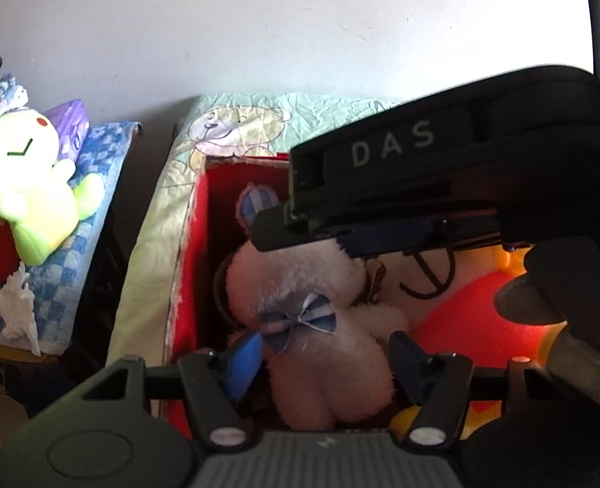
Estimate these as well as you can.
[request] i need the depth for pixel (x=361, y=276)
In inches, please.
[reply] Around 7.2 in.
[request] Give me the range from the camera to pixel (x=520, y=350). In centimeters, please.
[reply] Roughly 13.8 cm from the viewpoint.
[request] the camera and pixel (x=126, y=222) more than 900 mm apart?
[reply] No.
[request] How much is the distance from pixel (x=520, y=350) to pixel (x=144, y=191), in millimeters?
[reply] I'd say 756 mm.
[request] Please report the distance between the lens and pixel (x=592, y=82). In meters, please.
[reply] Roughly 0.042 m from the viewpoint.
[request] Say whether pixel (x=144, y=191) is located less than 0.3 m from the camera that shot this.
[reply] No.
